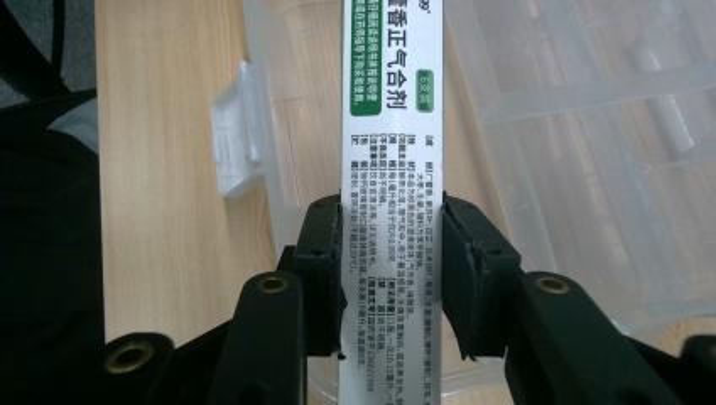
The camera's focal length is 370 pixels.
the carton at pixel [390, 127] range from camera ... 98 mm
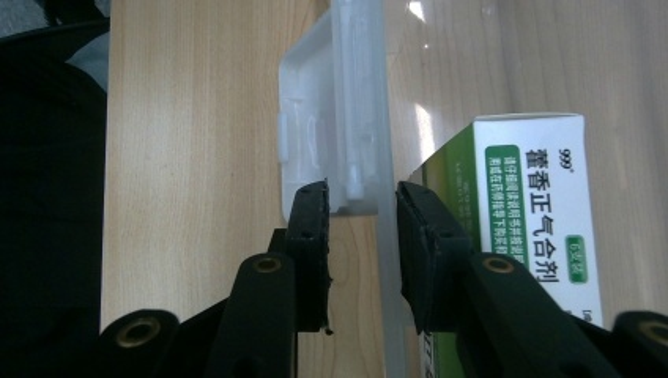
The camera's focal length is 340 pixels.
the spot at pixel [479, 282] range from camera ... 64 mm
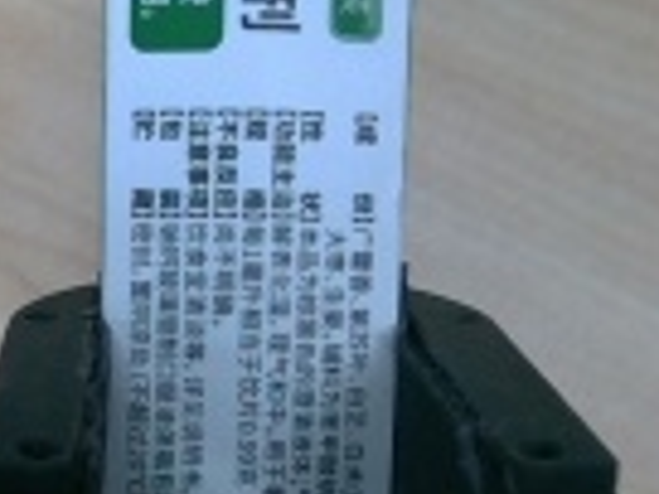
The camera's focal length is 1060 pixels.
the spot at pixel [162, 210] range from camera ... 93 mm
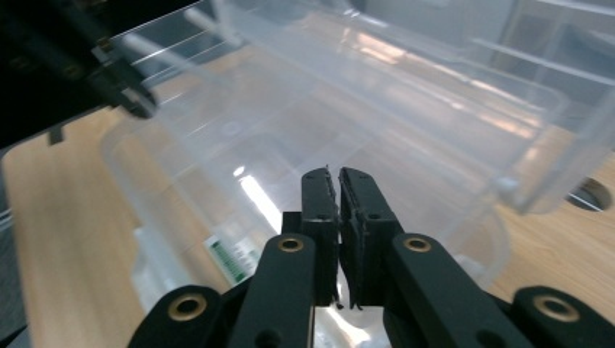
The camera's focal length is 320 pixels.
the carton at pixel [232, 261] range from camera ... 315 mm
